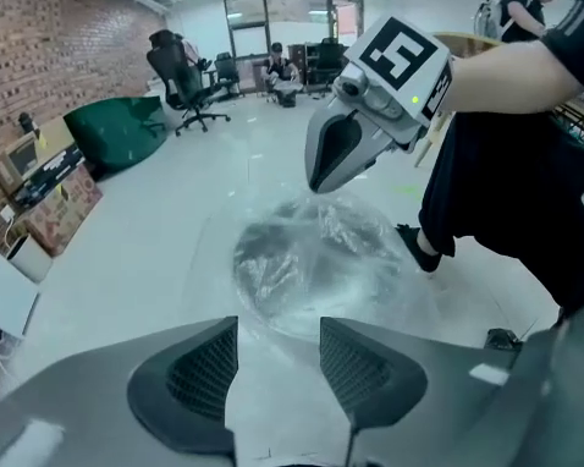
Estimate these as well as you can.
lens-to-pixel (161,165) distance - 1.21 m
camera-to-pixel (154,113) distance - 1.43 m
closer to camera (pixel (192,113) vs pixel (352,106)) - pixel (352,106)
